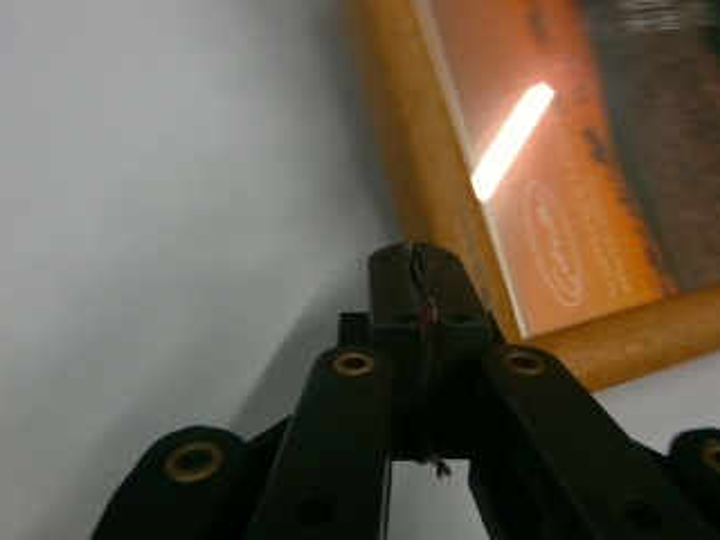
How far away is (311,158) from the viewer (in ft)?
0.470

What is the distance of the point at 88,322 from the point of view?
4.56 inches

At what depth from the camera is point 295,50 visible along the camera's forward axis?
6.36 inches

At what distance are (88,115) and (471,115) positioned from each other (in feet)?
0.356

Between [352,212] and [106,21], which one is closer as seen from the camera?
[352,212]

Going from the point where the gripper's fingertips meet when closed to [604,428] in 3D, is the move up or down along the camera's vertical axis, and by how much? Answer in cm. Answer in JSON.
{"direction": "down", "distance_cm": 1.8}

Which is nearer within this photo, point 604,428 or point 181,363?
point 604,428

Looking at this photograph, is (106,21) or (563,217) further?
(106,21)

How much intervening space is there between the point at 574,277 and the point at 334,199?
6.6 cm

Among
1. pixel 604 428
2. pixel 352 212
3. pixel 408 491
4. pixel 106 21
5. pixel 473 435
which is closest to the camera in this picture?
pixel 604 428

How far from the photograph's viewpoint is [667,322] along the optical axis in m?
0.113

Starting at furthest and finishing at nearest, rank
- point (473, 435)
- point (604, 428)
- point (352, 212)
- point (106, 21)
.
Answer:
1. point (106, 21)
2. point (352, 212)
3. point (473, 435)
4. point (604, 428)

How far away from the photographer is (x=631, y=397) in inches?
4.77

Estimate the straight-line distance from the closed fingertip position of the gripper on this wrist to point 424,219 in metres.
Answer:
0.018

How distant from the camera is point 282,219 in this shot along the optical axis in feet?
0.438

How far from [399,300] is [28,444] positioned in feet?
0.281

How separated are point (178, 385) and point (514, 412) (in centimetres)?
7.9

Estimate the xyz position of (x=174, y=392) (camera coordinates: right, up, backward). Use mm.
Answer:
(-42, -28, -111)

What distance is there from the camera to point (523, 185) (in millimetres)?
118

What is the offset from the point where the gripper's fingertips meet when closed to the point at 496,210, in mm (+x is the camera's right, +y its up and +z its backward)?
(21, 16, -4)

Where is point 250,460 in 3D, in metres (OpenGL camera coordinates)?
(-0.014, -0.024, -0.062)

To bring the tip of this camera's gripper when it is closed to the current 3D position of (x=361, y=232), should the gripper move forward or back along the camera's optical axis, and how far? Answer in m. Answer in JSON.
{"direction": "forward", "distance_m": 0.023}

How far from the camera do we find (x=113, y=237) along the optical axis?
0.126 metres

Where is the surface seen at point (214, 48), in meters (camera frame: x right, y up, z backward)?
(-0.047, 0.072, -0.158)

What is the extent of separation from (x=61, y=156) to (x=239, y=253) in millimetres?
58

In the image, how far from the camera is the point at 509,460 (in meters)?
0.067

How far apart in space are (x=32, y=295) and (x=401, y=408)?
0.310 ft
